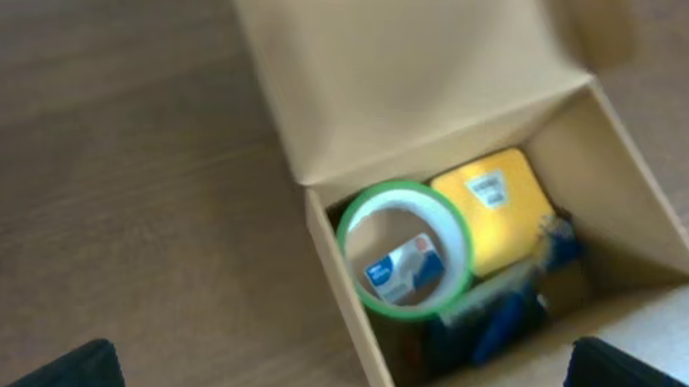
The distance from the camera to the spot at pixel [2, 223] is 33.9 cm.
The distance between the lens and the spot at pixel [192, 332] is 32.3 cm.
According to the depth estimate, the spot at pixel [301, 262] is 34.1 cm from the camera.
